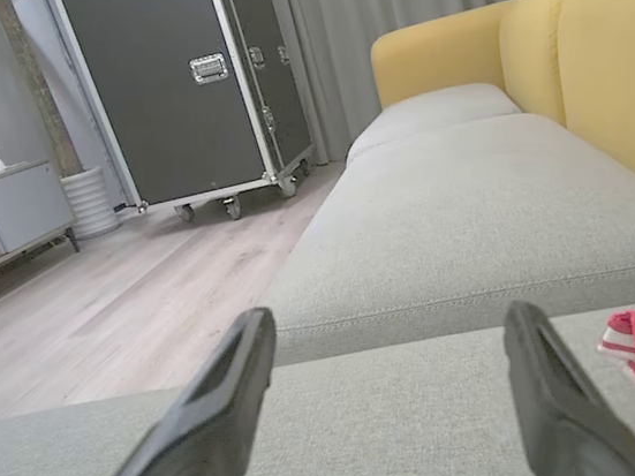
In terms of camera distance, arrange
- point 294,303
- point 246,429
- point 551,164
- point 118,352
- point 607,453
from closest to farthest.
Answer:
1. point 607,453
2. point 246,429
3. point 294,303
4. point 551,164
5. point 118,352

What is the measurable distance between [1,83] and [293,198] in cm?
177.4

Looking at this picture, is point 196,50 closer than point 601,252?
No

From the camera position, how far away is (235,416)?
0.086 m

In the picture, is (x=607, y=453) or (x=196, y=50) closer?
(x=607, y=453)

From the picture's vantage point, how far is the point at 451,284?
1.964ft

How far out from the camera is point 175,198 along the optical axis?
2.876m

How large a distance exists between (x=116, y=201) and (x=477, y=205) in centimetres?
343.8

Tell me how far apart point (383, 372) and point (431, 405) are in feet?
0.220

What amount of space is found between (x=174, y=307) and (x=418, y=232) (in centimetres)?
131.5

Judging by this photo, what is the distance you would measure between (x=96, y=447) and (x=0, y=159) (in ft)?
10.072

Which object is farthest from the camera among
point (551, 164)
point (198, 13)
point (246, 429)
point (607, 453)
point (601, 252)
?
point (198, 13)

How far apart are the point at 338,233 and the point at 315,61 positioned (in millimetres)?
3004

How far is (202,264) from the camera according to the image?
88.27 inches

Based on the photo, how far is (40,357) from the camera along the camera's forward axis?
175.9cm

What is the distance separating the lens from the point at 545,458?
0.077 m

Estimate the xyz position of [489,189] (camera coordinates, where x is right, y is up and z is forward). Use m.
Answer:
(0.247, 0.070, 0.800)

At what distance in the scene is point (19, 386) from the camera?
159.3cm

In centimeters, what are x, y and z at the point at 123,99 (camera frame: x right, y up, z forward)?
(-87.6, 62.8, 276.1)

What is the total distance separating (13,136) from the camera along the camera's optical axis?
3328 millimetres

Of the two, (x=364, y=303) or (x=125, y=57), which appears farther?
(x=125, y=57)

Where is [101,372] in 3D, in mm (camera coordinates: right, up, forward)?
(-556, -353, 1523)

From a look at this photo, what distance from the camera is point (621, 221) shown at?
606mm
